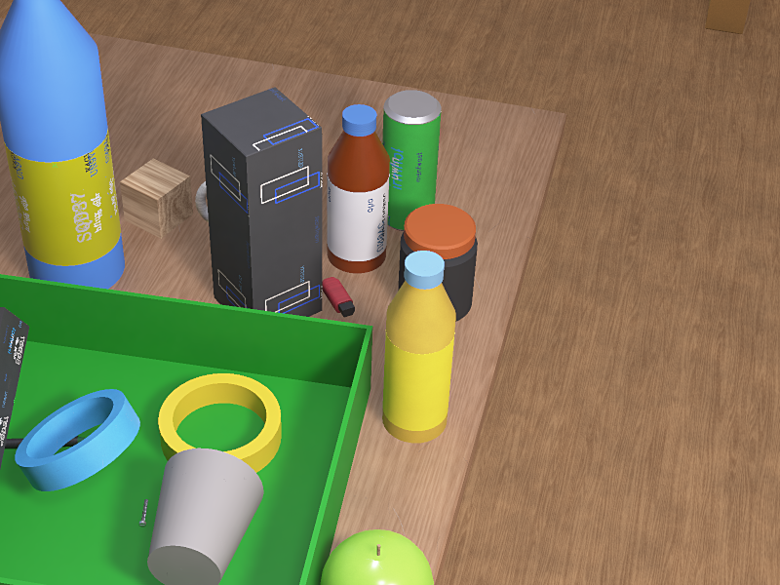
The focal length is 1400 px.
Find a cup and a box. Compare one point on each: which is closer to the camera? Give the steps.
Cup: pixel (202, 516), depth: about 100.2 cm
Box: pixel (264, 204), depth: about 114.5 cm
Comparison: 100.2 < 114.5
Closer to the camera: cup
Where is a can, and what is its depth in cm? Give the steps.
Pixel: (410, 152)
Edge pixels: (390, 159), (437, 161)
Span in pixels = sqrt((437 - 390)^2 + (161 - 159)^2) = 47 px
True span: about 4.4 cm
Distance = focal length * true span / span in pixels = 1400 * 4.4 / 47 = 131.1 cm
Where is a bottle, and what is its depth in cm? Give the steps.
Pixel: (418, 352)
Edge pixels: (386, 344), (453, 349)
Span in pixels = sqrt((453 - 386)^2 + (349 - 344)^2) = 67 px
True span: about 5.3 cm
Distance = focal length * true span / span in pixels = 1400 * 5.3 / 67 = 110.7 cm
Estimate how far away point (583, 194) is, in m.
2.417
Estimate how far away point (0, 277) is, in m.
1.180
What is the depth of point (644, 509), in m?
1.903
